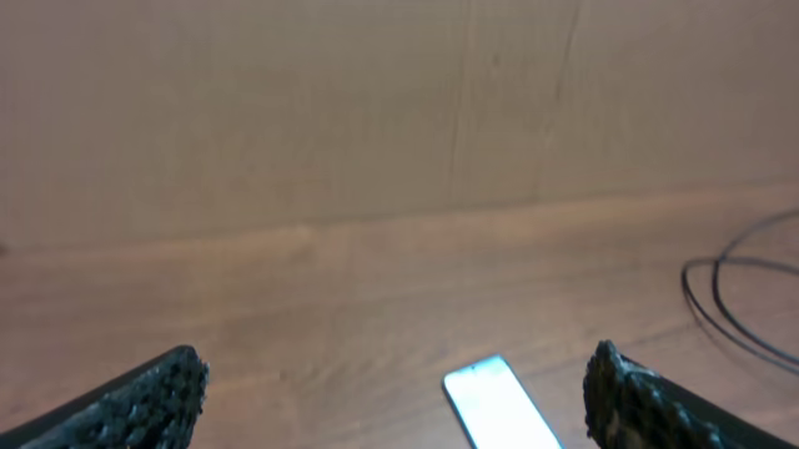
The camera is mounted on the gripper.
the phone lateral offset from jaws	10 cm right
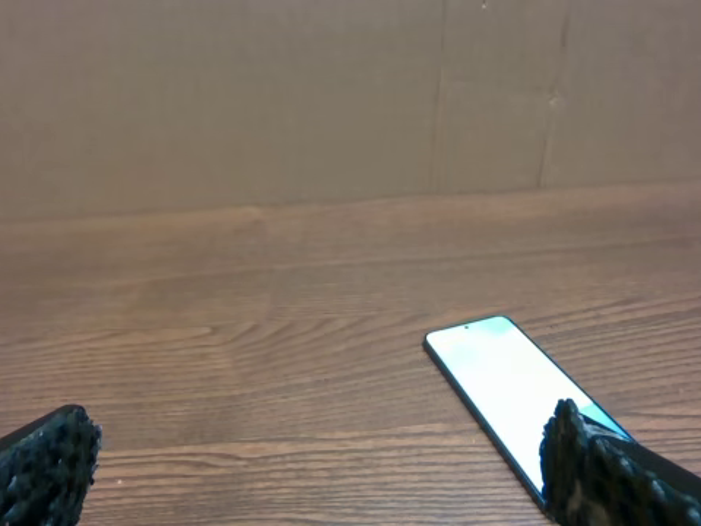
the phone lateral offset from jaws	13 cm right
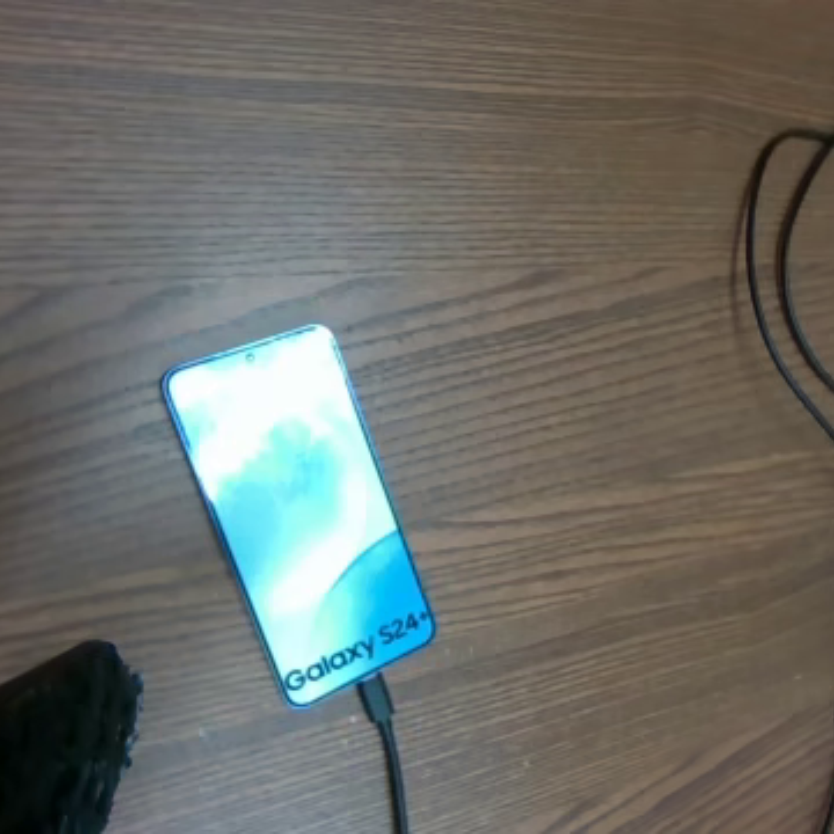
the phone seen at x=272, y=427 lateral offset from jaws	10 cm left
